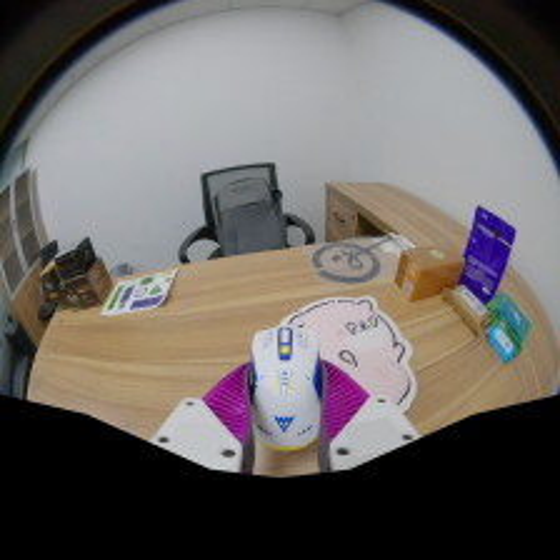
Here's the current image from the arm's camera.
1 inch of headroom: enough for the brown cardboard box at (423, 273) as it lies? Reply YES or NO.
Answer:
NO.
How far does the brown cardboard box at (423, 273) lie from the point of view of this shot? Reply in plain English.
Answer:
Approximately 12.9 inches.
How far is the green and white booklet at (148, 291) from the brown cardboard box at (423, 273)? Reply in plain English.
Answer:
Best guess: 23.0 inches.
